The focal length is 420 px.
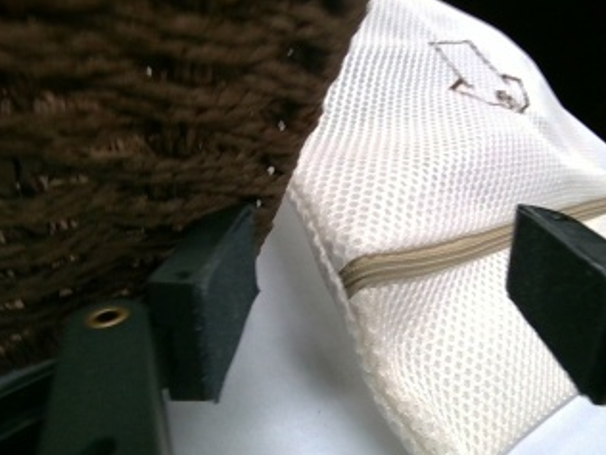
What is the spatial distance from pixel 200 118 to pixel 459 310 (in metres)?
0.130

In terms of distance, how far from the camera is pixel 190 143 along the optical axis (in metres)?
0.082

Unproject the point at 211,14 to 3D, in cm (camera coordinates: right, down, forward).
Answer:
(-1.3, -3.2, 6.3)

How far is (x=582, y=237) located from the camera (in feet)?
0.256

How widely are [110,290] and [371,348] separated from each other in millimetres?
83

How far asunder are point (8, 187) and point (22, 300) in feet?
0.102

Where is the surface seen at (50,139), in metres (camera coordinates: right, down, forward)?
(-0.038, -0.014, 0.067)

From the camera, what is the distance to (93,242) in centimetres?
8.8

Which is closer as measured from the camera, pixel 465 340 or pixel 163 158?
pixel 163 158

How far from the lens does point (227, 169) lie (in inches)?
3.69

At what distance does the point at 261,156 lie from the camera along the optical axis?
0.098m

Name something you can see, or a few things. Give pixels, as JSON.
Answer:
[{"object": "zipper", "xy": [472, 248]}]

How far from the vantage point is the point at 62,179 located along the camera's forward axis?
0.242 feet

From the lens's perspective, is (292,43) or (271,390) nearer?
(292,43)

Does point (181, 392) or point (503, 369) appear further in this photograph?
point (503, 369)

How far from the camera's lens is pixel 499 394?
0.490 ft

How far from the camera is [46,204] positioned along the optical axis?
0.249 feet

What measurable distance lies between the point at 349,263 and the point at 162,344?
0.087 meters
